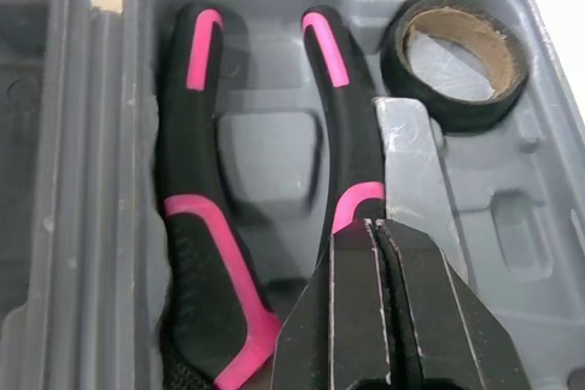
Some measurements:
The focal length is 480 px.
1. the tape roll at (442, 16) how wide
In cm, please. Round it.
4
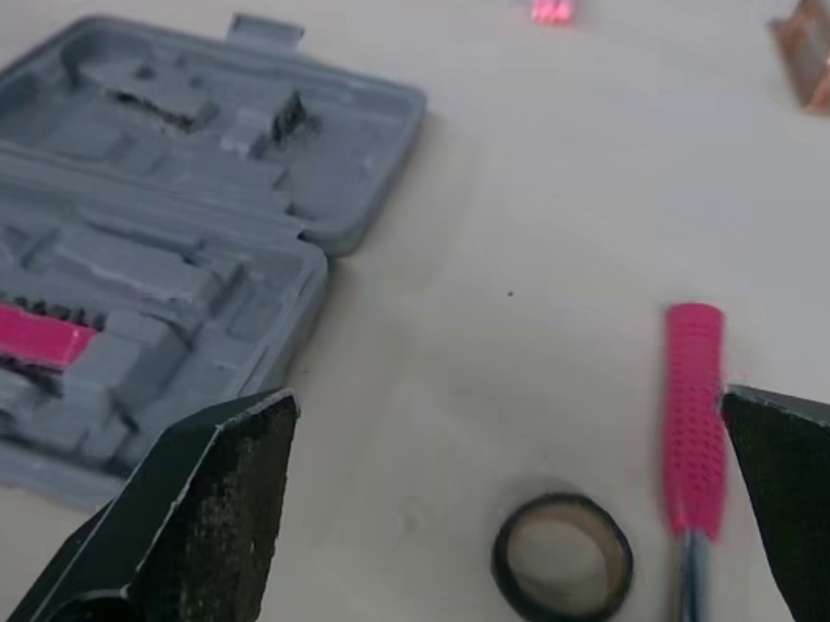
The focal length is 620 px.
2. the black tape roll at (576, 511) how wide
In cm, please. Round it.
4
